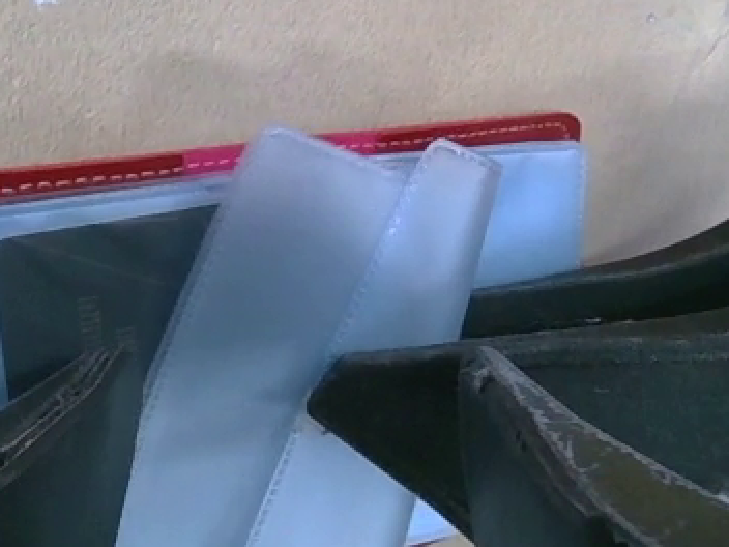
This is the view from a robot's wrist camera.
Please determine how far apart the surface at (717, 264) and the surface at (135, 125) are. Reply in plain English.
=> That's roughly 0.119 metres.
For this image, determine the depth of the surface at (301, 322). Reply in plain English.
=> I'd say 0.162 metres.
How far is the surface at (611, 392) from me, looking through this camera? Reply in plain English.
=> The surface at (611, 392) sits about 0.146 metres away.
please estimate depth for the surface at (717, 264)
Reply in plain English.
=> Around 0.185 metres.
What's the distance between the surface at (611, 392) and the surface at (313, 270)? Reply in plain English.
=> roughly 0.055 metres
